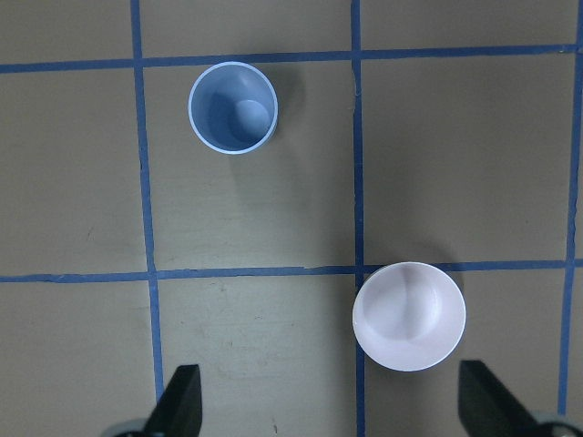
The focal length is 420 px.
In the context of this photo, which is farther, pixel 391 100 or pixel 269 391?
pixel 269 391

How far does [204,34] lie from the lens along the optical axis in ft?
1.507

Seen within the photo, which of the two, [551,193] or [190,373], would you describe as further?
[551,193]

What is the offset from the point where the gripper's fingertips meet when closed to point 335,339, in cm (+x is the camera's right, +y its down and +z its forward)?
(3.5, 8.4, 33.4)

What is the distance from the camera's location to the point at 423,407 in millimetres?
502

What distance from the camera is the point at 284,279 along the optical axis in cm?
48.8

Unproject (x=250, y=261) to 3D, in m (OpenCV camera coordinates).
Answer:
(-0.052, 0.051, 0.486)

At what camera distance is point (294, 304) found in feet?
1.610

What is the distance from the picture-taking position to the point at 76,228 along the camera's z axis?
485mm

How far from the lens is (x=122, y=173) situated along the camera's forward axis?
1.568 feet

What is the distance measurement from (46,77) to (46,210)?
0.149 metres

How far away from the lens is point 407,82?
460mm

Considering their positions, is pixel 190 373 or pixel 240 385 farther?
pixel 240 385

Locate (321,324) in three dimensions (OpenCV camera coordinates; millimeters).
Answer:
(30, 125, 493)

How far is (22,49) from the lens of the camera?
46.5cm

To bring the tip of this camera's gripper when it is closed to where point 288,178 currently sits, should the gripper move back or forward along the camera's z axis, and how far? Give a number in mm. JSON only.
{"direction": "forward", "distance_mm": 315}

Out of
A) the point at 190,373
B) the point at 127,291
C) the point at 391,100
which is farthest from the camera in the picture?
the point at 127,291

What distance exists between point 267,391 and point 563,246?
1.253ft

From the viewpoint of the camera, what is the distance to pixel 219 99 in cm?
43.8

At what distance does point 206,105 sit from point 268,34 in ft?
0.371

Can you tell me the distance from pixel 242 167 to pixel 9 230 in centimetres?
28.2

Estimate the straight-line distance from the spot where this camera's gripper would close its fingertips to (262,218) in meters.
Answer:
0.329

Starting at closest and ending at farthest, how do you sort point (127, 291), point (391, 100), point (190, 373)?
point (190, 373) → point (391, 100) → point (127, 291)

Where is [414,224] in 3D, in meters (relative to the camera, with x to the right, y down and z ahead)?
(0.135, 0.008, 0.478)

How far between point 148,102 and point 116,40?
75 mm

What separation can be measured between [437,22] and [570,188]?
23.7 cm

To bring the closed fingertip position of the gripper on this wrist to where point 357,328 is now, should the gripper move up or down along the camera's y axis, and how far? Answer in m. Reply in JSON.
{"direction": "down", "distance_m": 0.063}
